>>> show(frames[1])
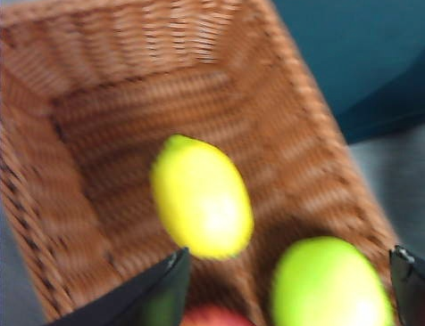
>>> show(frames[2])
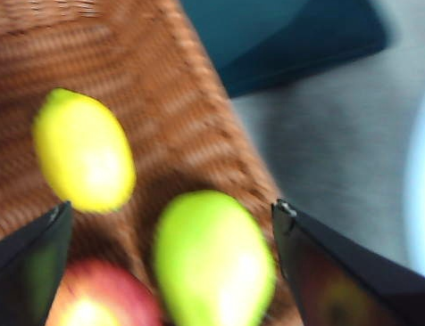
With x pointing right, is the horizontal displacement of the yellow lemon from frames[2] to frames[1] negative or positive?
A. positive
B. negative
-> A
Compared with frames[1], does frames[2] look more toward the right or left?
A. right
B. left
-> A
